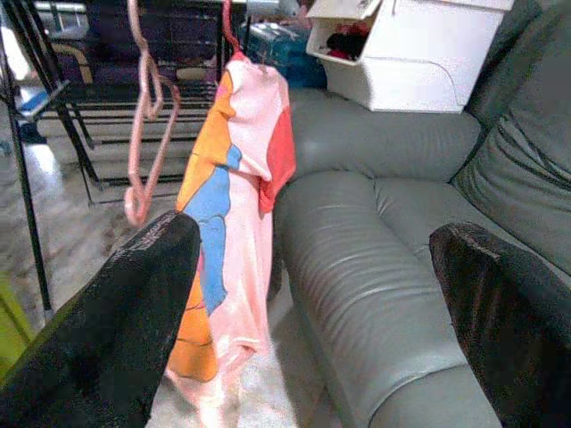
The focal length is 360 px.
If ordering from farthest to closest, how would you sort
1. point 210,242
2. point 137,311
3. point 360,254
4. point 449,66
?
1. point 449,66
2. point 360,254
3. point 210,242
4. point 137,311

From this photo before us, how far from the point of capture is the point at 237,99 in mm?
434

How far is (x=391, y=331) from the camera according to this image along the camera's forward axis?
53.3 cm

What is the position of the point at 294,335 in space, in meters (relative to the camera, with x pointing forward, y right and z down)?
(0.932, 0.023, 0.324)

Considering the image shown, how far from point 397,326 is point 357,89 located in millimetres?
631

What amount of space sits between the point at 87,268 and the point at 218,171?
2.945 feet

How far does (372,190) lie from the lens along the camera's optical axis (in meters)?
0.851

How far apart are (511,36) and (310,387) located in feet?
3.345

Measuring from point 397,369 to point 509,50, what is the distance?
894mm

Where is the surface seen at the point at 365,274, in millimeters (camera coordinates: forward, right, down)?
(617, 136, 109)

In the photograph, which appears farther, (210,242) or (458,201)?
(458,201)

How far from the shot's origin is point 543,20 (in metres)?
0.851

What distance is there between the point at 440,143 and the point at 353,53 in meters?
0.326

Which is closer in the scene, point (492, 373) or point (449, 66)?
point (492, 373)

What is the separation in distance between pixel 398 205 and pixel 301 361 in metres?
0.442

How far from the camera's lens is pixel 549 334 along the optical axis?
61 mm

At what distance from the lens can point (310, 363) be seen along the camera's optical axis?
882 millimetres

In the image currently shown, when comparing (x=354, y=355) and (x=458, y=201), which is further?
(x=458, y=201)

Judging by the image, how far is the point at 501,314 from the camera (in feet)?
0.234

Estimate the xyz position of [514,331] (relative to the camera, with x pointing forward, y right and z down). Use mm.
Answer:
(68, 43, 23)

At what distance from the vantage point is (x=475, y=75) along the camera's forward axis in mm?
951

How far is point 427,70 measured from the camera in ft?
2.963

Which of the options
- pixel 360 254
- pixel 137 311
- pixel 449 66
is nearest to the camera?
pixel 137 311
